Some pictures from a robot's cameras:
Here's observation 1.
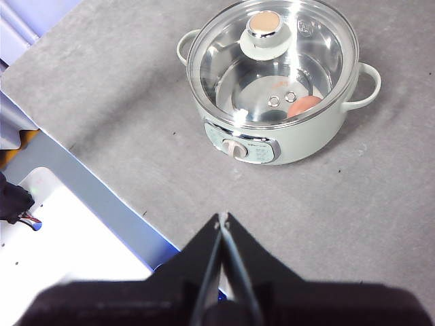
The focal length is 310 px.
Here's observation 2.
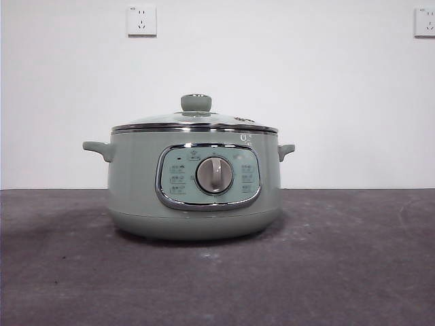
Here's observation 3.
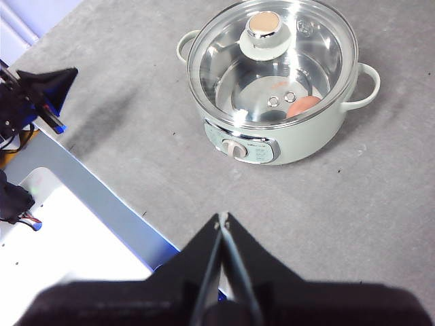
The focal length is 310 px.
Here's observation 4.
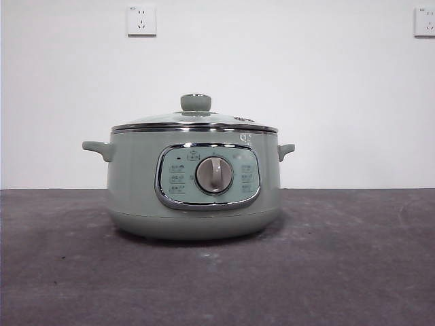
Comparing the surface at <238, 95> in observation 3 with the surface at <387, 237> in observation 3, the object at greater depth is the surface at <238, 95> in observation 3.
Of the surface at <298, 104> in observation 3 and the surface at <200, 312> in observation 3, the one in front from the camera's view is the surface at <200, 312> in observation 3.
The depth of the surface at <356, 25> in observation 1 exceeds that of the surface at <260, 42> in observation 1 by 20.7 centimetres.
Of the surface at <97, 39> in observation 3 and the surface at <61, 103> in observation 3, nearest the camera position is the surface at <61, 103> in observation 3.
